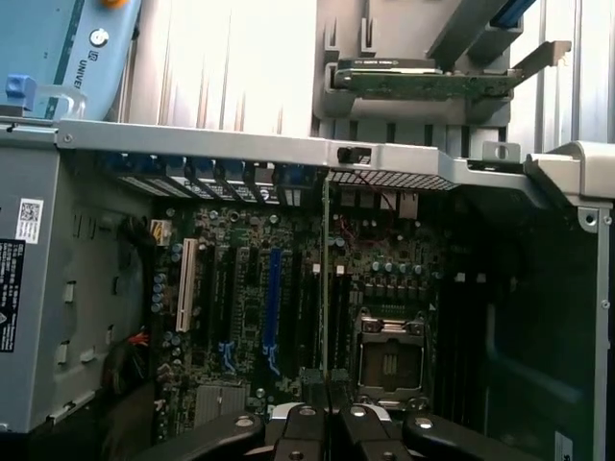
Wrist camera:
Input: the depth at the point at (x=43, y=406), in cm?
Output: Maybe 22.3 cm.
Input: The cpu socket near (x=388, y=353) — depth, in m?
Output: Approximately 0.360 m.
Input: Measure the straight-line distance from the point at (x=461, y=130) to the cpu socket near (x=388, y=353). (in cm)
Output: Straight line: 24.4 cm.
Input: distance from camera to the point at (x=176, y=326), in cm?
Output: The depth is 34.7 cm.
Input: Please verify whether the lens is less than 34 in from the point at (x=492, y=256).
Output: Yes
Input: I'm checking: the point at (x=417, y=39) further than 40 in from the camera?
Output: No
